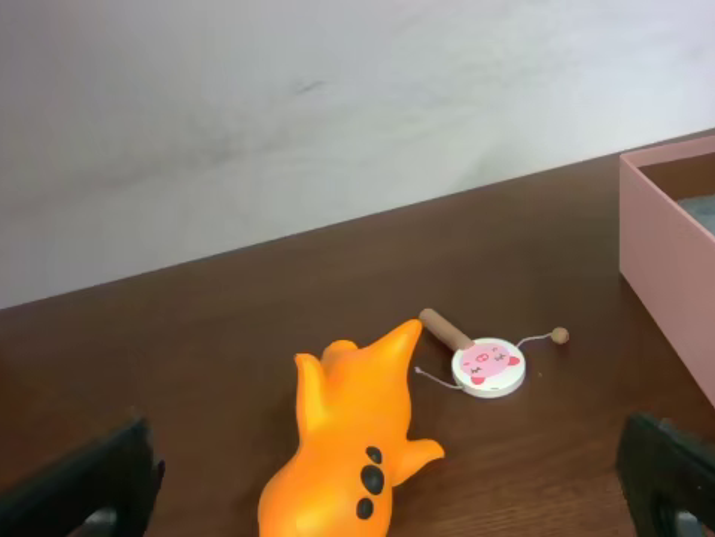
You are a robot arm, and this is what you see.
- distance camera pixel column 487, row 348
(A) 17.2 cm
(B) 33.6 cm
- (B) 33.6 cm
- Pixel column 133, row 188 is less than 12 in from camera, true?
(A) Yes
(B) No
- (B) No
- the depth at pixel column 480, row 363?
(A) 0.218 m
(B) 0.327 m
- (B) 0.327 m
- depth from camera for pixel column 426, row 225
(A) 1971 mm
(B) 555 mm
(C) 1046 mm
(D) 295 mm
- (B) 555 mm
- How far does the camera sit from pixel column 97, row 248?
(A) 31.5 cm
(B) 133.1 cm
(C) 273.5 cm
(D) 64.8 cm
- (D) 64.8 cm
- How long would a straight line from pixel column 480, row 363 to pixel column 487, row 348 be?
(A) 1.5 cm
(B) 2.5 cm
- (A) 1.5 cm
